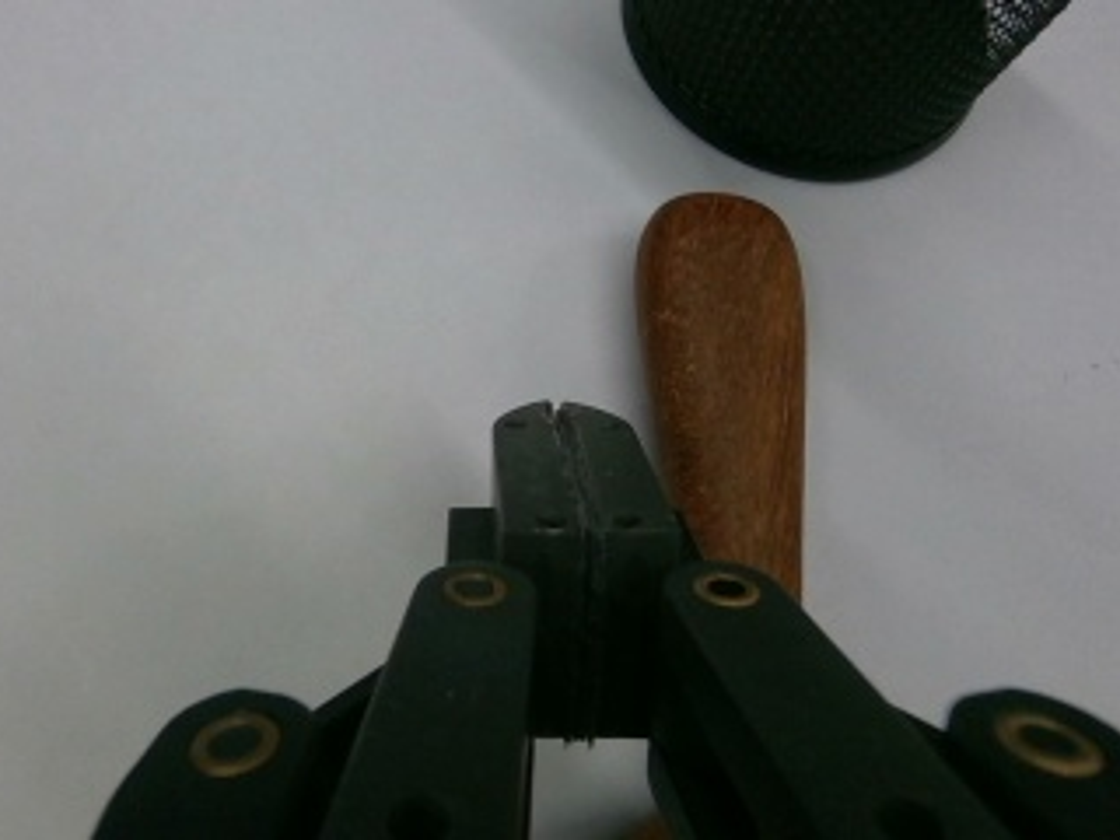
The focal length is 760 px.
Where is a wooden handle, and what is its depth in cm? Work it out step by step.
Pixel: (719, 257)
Edge pixels: (652, 395), (803, 395)
Size in the image = 803 - 652 = 151 px
Physical size ~ 2.6 cm
Distance = focal length * physical size / size in the image = 760 * 2.6 / 151 = 13.1 cm
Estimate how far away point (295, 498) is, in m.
0.133
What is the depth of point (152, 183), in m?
0.147
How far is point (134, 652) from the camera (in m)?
0.123
